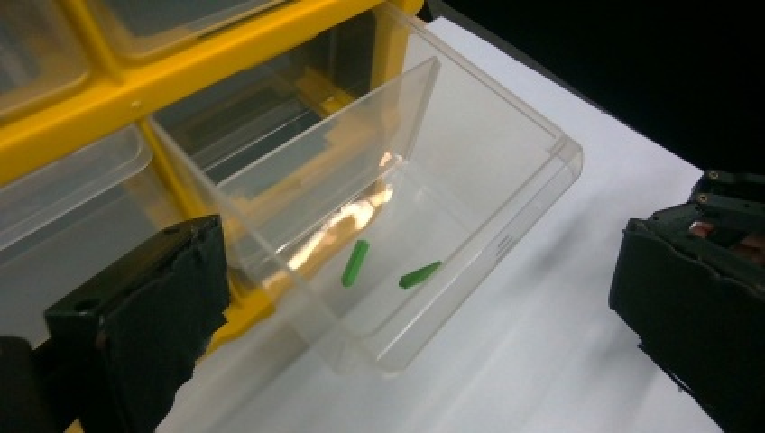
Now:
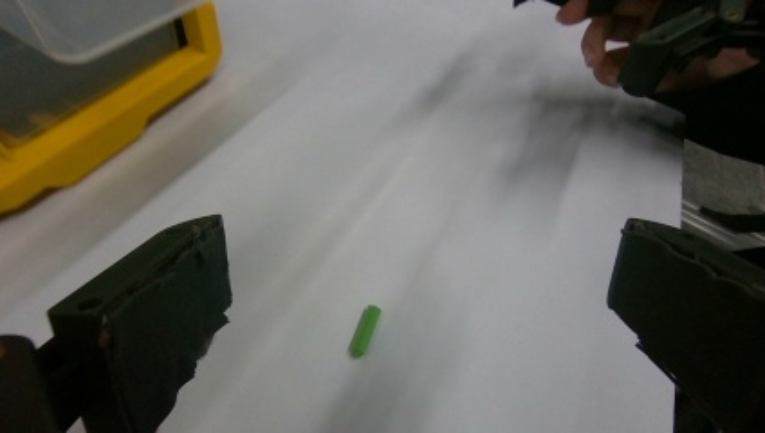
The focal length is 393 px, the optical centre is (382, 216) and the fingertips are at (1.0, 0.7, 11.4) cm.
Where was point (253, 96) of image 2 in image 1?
[397, 242]
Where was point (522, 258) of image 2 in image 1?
out of view
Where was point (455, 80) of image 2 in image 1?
[568, 244]
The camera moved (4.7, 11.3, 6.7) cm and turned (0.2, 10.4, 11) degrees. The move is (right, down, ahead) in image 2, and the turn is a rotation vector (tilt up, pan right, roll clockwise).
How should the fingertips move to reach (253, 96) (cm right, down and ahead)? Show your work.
In image 1: (397, 242)
Lens distortion: small
Corrected for the turn = (397, 242) rotated by (-0.2, -10.4, -11) degrees = (331, 247)
Disparity in y = 247 - 96 = 151 px
Pixels from centre = 247 - 216 = 31 px
Depth = (focal length * move down - pixels from centre * move ahead) / disparity = (393 * 11.3 - 31 * 6.7) / 151 = (4440.9 - 207.7) / 151 = 4233.2 / 151 = 28.0 cm
Right of the camera = (x - centre x) * depth / focal length = (253 - 382) * 28.0 / 393 = -9.2 cm
Down from the camera = (y - centre y) * depth / focal length = (96 - 216) * 28.0 / 393 = -8.5 cm
From the fingertips = (right, down, depth) - fingertips = (-9.2, -8.5, 28.0) - (1.0, 0.7, 11.4) = (-10.2, -9.2, 16.6) cm
Would closing now pinch that exact spot? no
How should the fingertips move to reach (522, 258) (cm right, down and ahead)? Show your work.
In image 1: out of view, so can't triangulate
Depth: about 23.2 cm
Right of the camera = (x - centre x) * depth / focal length = (522 - 382) * 23.2 / 393 = 8.3 cm
Down from the camera = (y - centre y) * depth / focal length = (258 - 216) * 23.2 / 393 = 2.5 cm
From the fingertips = (right, down, depth) - fingertips = (8.3, 2.5, 23.2) - (1.0, 0.7, 11.4) = (7.3, 1.8, 11.8) cm
Would closing now pinch that exact spot? no
